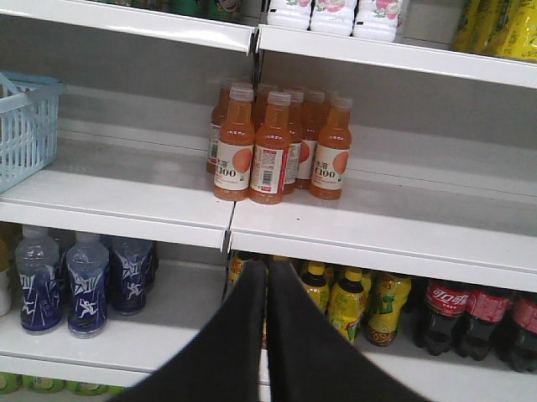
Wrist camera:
A grasp on the orange juice bottle at column 334, row 137 requires a jaw opening of about 2 in.
Based on the photo, the length of the peach drink bottle at column 237, row 134 is estimated at 8 in.
The real-world width of the peach drink bottle at column 237, row 134 is close to 2 in.
A string stretched from the orange juice bottle at column 334, row 137 to the peach drink bottle at column 237, row 134 would measure 8 in.
The orange juice bottle at column 334, row 137 has a depth from the camera of 31 in.
